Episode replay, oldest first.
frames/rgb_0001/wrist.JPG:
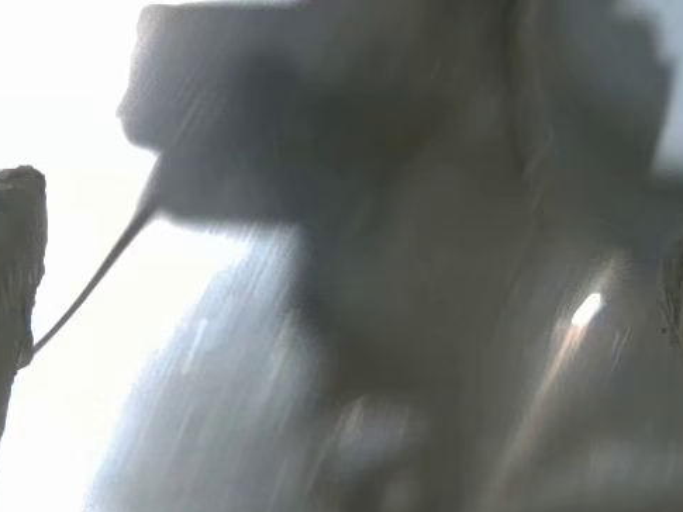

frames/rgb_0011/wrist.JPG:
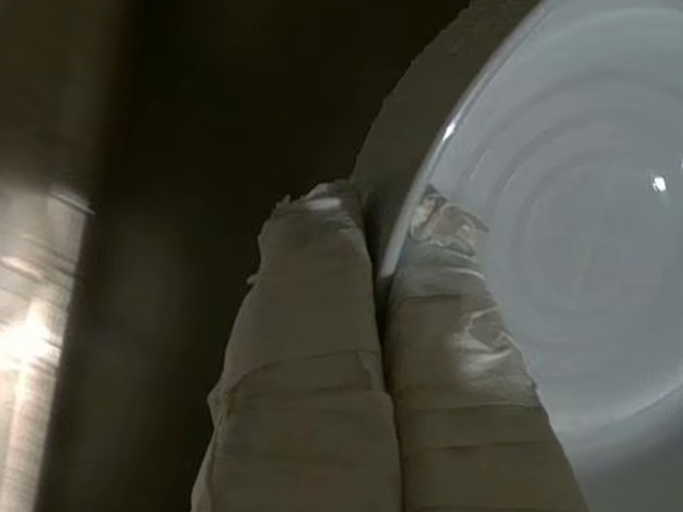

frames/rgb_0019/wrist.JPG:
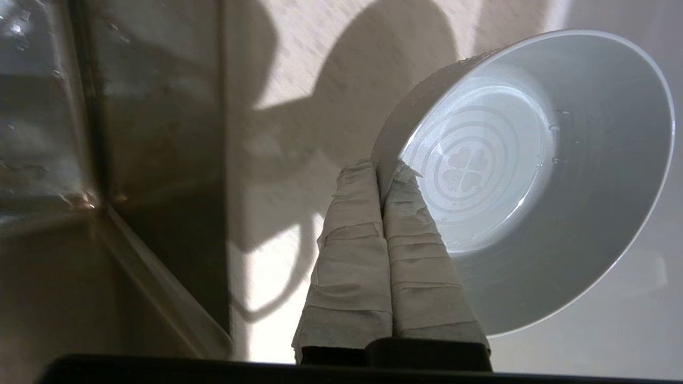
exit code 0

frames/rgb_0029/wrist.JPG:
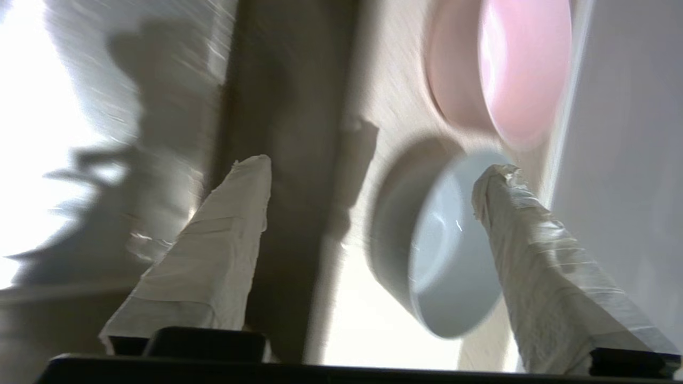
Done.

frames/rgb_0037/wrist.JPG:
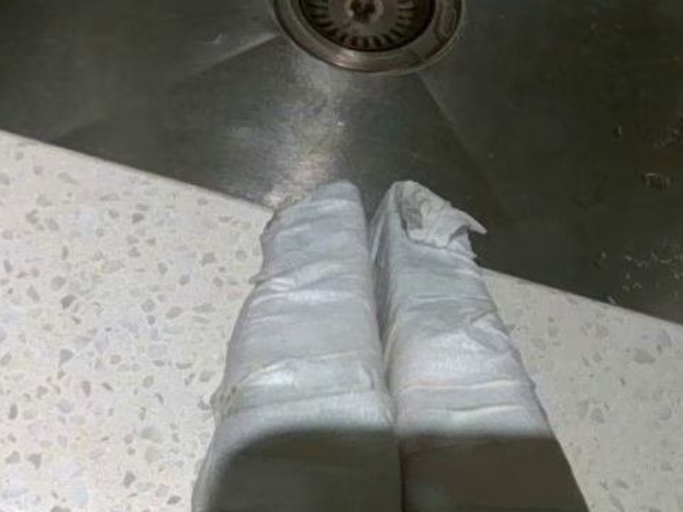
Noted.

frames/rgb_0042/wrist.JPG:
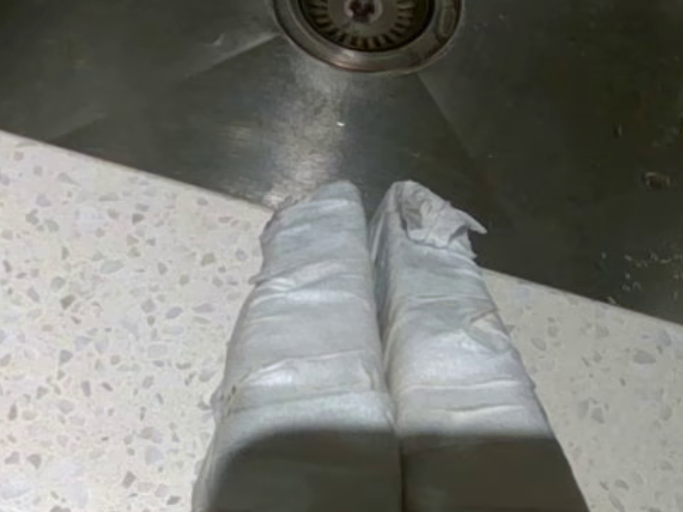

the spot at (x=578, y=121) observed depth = 0.544 m
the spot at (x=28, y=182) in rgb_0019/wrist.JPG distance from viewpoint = 0.269 m
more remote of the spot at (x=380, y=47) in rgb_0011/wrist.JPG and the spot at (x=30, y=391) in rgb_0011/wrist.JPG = The spot at (x=30, y=391) in rgb_0011/wrist.JPG
